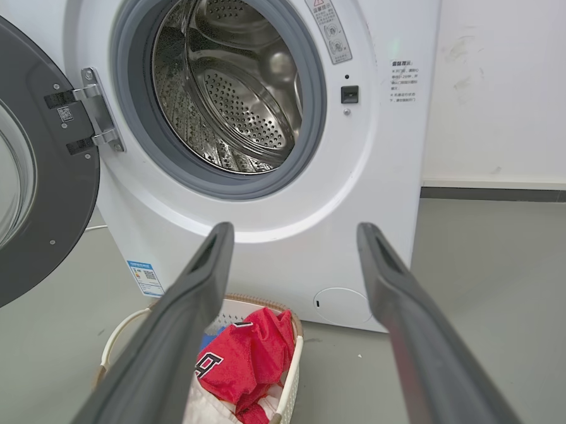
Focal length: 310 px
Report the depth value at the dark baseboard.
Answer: about 0.962m
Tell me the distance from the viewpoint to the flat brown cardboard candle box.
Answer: I don't see the flat brown cardboard candle box anywhere in the frame.
